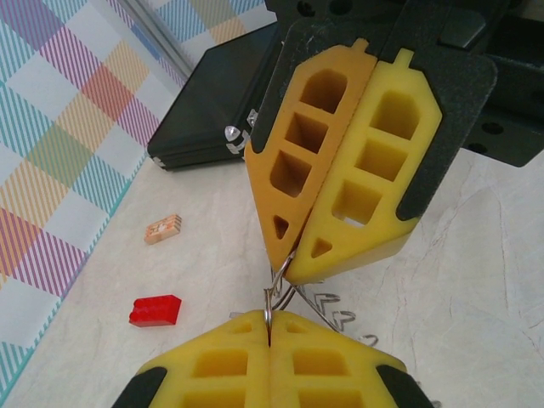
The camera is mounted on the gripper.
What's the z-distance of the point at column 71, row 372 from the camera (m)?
0.445 m from the camera.
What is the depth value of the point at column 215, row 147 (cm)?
About 50.5 cm from the camera.
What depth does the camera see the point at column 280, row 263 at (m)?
It's 0.093 m away.
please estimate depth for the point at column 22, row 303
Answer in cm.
That's 54.2 cm.
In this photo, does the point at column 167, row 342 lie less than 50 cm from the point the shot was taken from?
Yes
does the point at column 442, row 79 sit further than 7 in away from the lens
No
